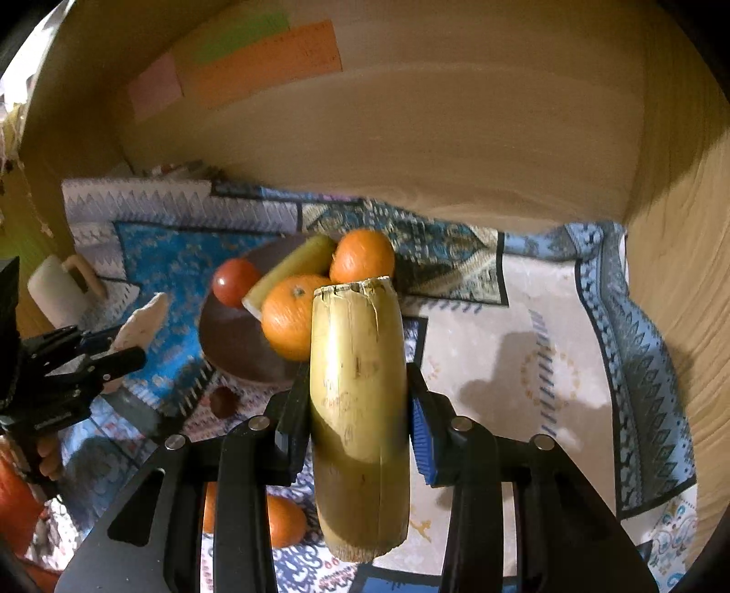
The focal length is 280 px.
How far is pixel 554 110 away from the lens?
6.57 inches

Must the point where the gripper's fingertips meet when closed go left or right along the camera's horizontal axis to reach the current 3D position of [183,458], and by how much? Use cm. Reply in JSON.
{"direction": "left", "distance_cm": 4.9}

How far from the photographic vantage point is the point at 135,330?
0.543ft

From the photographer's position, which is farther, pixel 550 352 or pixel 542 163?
pixel 542 163

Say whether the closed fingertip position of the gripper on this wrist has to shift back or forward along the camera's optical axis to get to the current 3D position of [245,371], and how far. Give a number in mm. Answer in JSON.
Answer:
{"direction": "forward", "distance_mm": 78}

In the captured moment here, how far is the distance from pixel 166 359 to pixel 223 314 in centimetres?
8.3

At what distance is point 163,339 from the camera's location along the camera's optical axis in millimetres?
264

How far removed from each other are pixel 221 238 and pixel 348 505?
341mm

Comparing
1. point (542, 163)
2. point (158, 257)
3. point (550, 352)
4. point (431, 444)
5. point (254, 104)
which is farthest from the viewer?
point (158, 257)

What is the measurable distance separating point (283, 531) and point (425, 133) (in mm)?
336

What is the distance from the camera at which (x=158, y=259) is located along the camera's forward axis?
0.325m

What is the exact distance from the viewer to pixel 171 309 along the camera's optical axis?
291 mm

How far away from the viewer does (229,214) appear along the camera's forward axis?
325mm

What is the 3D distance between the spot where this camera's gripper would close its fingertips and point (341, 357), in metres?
0.044

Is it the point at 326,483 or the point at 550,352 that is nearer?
the point at 326,483

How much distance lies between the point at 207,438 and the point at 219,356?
71mm

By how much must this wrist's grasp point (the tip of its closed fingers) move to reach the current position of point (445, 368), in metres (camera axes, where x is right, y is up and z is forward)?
(0.065, -0.013, 0.071)

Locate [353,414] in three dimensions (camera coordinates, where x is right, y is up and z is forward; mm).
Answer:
(-1, -35, 83)

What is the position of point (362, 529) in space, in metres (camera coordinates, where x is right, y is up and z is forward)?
(0.002, -0.078, 0.074)

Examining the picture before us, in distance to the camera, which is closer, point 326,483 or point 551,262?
point 326,483

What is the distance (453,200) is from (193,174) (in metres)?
0.348

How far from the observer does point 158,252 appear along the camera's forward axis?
12.40 inches

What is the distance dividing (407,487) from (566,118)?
1.015ft

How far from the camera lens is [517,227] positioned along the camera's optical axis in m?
0.268

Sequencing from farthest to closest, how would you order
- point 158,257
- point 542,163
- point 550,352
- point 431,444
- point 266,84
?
point 158,257 > point 266,84 > point 542,163 > point 550,352 > point 431,444

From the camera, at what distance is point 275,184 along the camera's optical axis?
1.120 ft

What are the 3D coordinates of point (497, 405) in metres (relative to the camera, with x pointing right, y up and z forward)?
(0.099, -0.073, 0.171)
